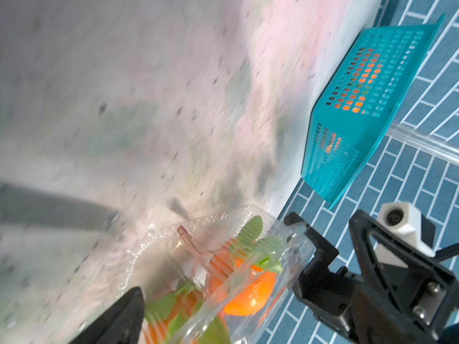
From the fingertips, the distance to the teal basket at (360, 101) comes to 0.310 meters.
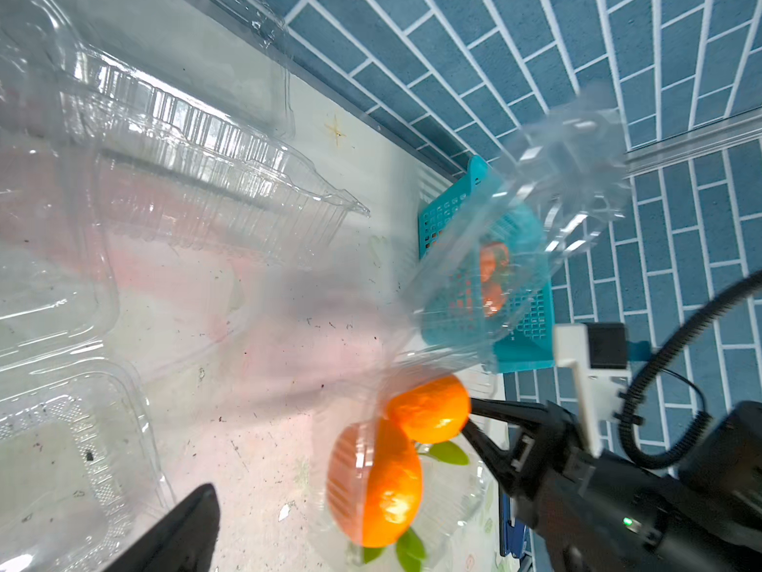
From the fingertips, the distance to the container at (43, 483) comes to 0.209 meters.
